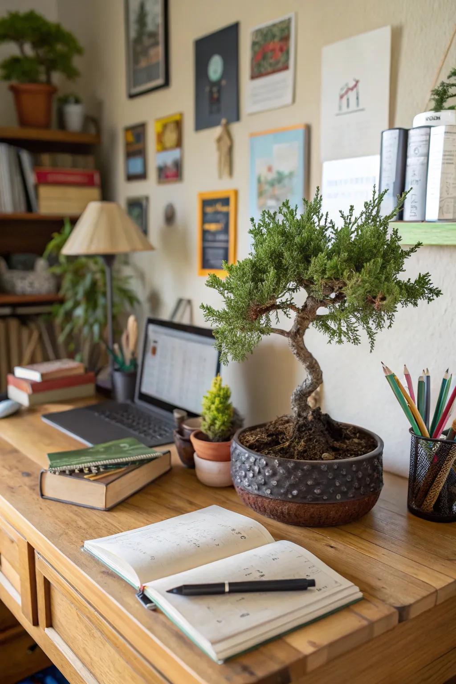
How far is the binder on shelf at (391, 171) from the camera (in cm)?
110.9
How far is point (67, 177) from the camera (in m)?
2.180
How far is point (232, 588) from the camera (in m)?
0.800
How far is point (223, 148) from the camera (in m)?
1.659
